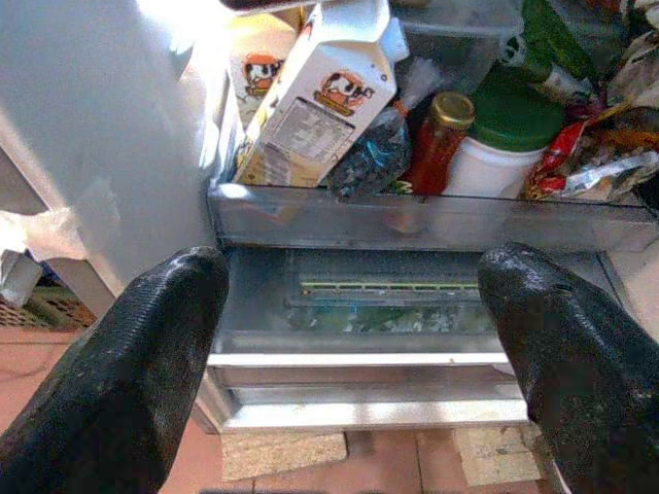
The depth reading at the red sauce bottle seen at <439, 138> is 13.8in.
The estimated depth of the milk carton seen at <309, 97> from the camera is 11.9in.
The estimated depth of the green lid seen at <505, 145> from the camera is 14.2in.
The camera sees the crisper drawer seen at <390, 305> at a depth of 18.2in.
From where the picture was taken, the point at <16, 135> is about 6.1in away.
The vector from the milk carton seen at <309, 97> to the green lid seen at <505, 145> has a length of 7.0in.
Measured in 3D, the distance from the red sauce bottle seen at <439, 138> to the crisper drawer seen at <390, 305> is 7.6in.
